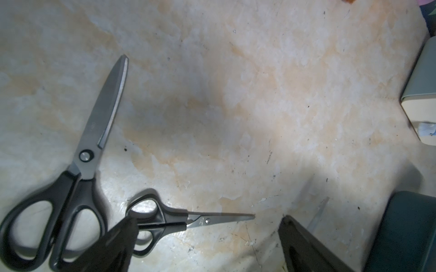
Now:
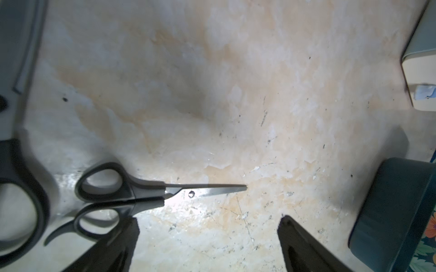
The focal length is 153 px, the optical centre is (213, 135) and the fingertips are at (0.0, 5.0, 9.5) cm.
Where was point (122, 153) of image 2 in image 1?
[158, 187]
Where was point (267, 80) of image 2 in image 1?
[271, 127]
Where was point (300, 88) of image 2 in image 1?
[301, 131]
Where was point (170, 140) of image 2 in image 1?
[193, 176]
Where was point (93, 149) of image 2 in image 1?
[139, 184]
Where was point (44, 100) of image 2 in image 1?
[113, 151]
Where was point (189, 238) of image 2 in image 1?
[204, 259]
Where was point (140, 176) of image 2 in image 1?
[169, 205]
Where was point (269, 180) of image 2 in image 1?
[275, 210]
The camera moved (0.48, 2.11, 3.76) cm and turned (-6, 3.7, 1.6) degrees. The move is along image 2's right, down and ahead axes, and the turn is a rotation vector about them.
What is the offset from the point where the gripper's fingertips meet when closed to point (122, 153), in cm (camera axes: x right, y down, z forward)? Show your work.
Same point in image 1: (158, 187)
Lens distortion: small
Corrected for the turn = (158, 187) rotated by (6, -3.7, -1.6) degrees = (150, 172)
Disparity in x = 150 - 122 = 28 px
Pixels from centre = 150 - 213 = -63 px
Depth = (focal length * move right - pixels from centre * move ahead) / disparity = (153 * 0.48 - (-63) * 3.76) / 28 = (73.44 - (-236.88)) / 28 = 310.32 / 28 = 11.1 cm
Right of the camera = (x - centre x) * depth / focal length = (122 - 213) * 11.1 / 153 = -6.6 cm
Down from the camera = (y - centre y) * depth / focal length = (153 - 135) * 11.1 / 153 = 1.3 cm
Offset = (right, down, depth) - fingertips = (-6.6, 1.3, 11.1) - (0.0, 5.0, 9.5) = (-6.6, -3.7, 1.6) cm
If I closed now, would that point be between the fingertips? no
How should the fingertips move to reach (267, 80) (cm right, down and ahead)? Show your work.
Same point in image 1: (271, 127)
Lens distortion: small, but non-square pixels can throw off triangulation
Depth by eye ~ 15.8 cm
Right of the camera ~ 5.6 cm
Down from the camera ~ -5.4 cm
Offset = (right, down, depth) - fingertips = (5.6, -5.4, 15.8) - (0.0, 5.0, 9.5) = (5.6, -10.4, 6.3) cm
If I closed now, would that point be between the fingertips? no
